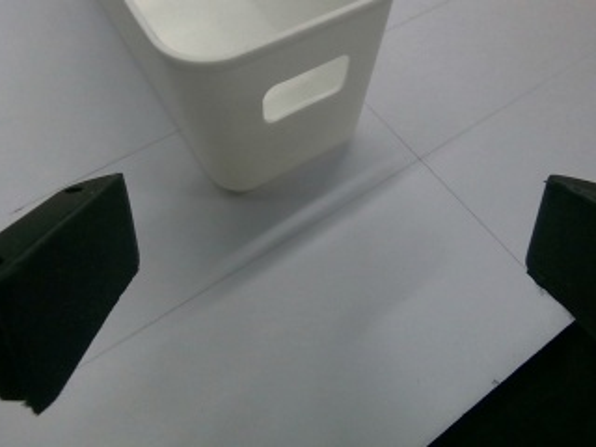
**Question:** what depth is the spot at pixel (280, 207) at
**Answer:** 20.9 centimeters

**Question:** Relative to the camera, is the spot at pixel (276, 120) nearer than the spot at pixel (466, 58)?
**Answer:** yes

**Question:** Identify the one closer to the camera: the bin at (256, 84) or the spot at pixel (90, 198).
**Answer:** the spot at pixel (90, 198)

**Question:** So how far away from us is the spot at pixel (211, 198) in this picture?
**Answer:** 21.2 centimeters

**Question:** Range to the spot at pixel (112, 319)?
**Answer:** 18.3 centimeters

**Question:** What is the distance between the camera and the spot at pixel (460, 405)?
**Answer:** 16.7 centimeters

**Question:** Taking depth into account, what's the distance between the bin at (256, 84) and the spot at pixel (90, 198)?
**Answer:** 8.4 centimeters

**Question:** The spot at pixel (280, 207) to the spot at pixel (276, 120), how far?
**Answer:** 5.3 centimeters

